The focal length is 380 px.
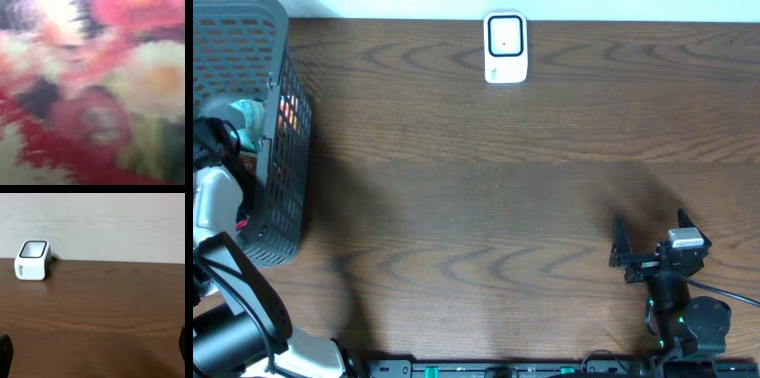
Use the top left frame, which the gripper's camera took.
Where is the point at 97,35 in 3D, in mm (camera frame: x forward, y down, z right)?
(66, -10, 1)

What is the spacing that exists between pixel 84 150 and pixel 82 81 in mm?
12

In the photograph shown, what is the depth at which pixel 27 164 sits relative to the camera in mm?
65

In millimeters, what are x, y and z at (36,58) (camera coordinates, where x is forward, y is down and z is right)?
(66, -6, -10)

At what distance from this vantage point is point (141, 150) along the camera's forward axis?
0.065m

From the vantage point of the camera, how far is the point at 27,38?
0.067 meters

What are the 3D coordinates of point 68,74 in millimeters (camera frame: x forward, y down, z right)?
(66, -3, -4)

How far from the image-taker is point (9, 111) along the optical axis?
0.216ft

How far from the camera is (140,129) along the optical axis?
2.56 inches

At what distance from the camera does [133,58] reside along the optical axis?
6.6 cm

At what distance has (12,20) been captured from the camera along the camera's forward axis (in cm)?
6.8

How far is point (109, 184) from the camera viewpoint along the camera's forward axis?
0.213 ft

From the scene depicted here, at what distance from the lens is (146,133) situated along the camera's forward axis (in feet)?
0.213
